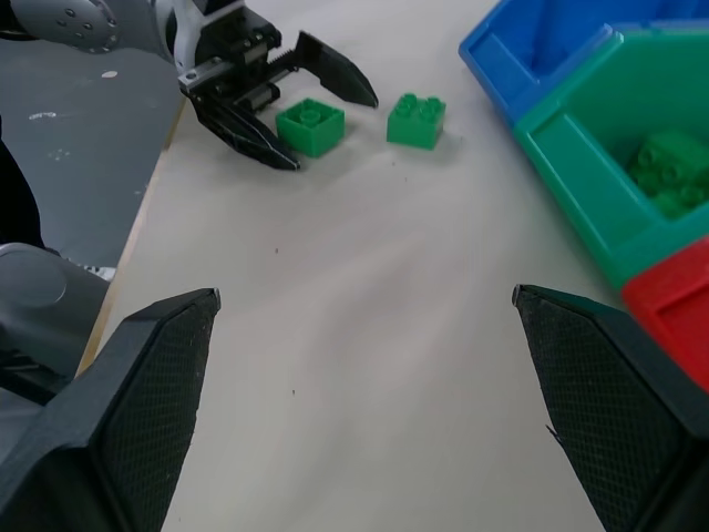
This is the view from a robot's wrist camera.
Q1. In this image, is the green block at (311, 126) narrower than 0.8 inches? Return a boolean.
A1. false

Q2. How far are the green block at (311, 126) and the red block at (666, 298) from each other? (Unit: inches) Round it. Tell me briefly.
A2. ~8 inches

Q3. Range to the red block at (666, 298)? (Unit: inches) Round it. Tell me briefly.
A3. Looks like 6 inches.

Q4. Depth estimate for the green block at (311, 126), please. (Unit: inches) Round it. Tell me briefly.
A4. Its depth is about 11 inches.

